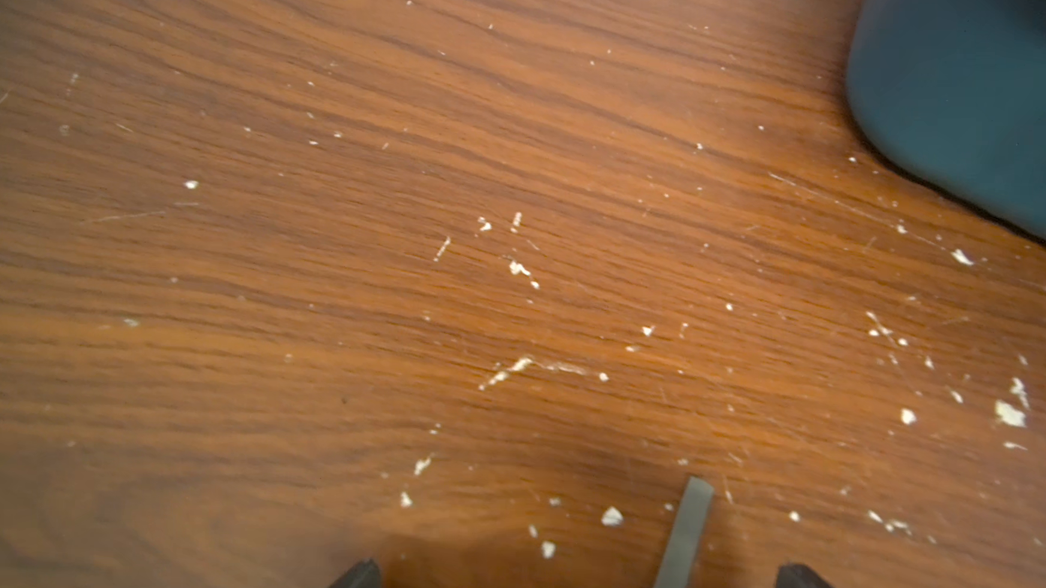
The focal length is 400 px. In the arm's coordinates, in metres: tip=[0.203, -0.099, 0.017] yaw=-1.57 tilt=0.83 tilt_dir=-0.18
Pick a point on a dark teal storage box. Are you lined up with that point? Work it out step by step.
Dark teal storage box: at (998, 76)
Spot straight below the gripper: (568, 566)
Gap right in the image ~ 0.122 m
Gap up in the image ~ 0.125 m
Image right, in the arm's axes = (cos(yaw), sin(yaw)) = (cos(-1.57), sin(-1.57)) = (0.001, -1.000)
Image up, in the arm's axes = (-sin(yaw), cos(yaw)) = (1.000, 0.001)
Move = gap right * image right + gap up * image up = 0.122 * (0.001, -1.000) + 0.125 * (1.000, 0.001) = (0.125, -0.122) m
Target = tip + move = (0.203, -0.099) + (0.125, -0.122) = (0.328, -0.221) m
Length of the move = sqrt(0.125**2 + (-0.122)**2) = 0.175 m
Lined up (within 0.02 m)? 0.175 >= 0.02, so no
